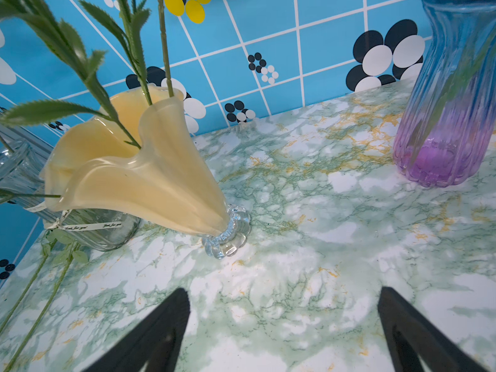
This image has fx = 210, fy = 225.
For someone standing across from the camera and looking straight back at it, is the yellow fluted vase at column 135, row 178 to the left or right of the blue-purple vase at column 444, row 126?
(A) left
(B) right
B
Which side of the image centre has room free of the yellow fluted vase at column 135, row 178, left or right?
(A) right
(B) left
A
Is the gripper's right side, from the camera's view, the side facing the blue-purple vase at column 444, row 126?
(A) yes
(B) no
A
